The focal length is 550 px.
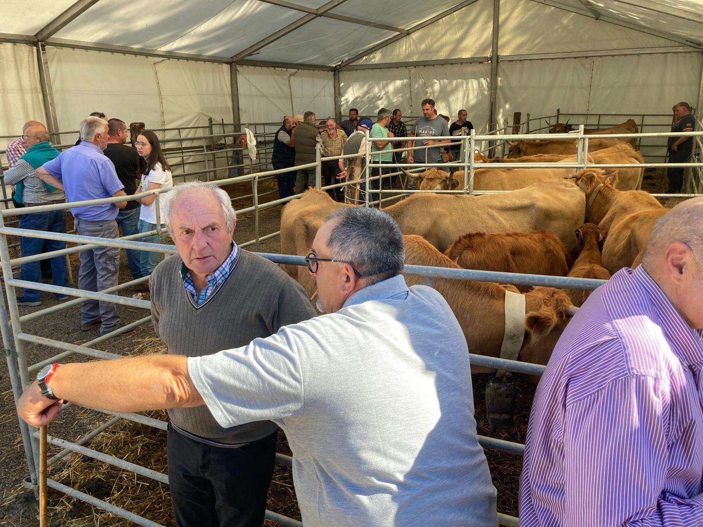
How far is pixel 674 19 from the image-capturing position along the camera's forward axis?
1109cm

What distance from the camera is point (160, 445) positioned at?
3266 mm

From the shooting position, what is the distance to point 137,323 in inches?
123

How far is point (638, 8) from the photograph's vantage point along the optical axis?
36.7 ft

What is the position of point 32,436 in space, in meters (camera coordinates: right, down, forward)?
(-1.59, 0.86, 2.75)

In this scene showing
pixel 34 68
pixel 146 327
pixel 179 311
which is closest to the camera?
pixel 179 311

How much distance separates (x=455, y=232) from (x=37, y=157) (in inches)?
163

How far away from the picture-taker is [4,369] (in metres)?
4.34

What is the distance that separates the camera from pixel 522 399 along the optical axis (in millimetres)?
3691

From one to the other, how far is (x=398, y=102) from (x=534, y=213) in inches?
513

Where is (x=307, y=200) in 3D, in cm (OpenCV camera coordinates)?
(-41, -59, 520)

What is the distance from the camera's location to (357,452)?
122cm

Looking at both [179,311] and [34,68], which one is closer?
[179,311]

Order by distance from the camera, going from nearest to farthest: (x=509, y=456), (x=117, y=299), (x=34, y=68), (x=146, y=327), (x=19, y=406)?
(x=19, y=406) < (x=117, y=299) < (x=509, y=456) < (x=146, y=327) < (x=34, y=68)

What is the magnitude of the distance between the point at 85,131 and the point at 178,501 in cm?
377

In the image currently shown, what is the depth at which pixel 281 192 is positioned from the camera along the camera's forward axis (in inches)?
390

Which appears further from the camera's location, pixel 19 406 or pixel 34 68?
pixel 34 68

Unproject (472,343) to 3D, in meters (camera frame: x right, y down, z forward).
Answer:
(0.68, 0.45, 3.13)

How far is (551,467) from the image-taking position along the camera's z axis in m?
1.21

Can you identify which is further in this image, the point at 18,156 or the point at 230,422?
the point at 18,156

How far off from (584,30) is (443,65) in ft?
12.8

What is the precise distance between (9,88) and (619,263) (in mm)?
9213

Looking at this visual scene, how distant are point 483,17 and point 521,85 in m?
2.21
